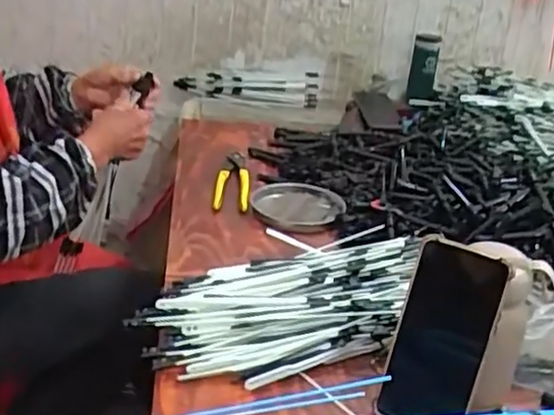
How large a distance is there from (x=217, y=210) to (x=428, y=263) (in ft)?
1.337

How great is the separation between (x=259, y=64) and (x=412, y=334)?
3.267 feet

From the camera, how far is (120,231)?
153.1cm

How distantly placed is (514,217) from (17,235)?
0.625 metres

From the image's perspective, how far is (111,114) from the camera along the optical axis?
0.969 meters

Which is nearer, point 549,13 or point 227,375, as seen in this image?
point 227,375

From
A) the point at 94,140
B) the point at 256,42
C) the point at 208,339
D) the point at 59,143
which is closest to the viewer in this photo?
the point at 208,339

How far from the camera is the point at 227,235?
83.8 centimetres

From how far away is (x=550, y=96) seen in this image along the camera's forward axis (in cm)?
134.2

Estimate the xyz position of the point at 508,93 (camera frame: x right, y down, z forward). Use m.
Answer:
(0.472, -0.233, 1.301)

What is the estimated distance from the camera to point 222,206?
0.896 metres

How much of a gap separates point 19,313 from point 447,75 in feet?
3.721

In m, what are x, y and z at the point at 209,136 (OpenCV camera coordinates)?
(-0.115, -0.121, 1.101)

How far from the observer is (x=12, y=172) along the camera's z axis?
79.2 centimetres

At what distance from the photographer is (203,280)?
0.664 meters

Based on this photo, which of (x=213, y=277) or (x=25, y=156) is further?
(x=25, y=156)

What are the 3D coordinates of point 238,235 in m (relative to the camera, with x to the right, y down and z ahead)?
(-0.049, 0.037, 0.842)

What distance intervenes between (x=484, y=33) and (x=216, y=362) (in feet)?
4.288

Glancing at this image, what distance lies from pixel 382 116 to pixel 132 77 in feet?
2.227

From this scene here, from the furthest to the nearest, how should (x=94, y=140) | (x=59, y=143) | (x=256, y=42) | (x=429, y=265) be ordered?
1. (x=256, y=42)
2. (x=94, y=140)
3. (x=59, y=143)
4. (x=429, y=265)

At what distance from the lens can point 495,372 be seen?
0.579 meters

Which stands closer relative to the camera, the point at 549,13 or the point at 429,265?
the point at 429,265

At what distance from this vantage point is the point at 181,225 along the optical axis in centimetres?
84.3
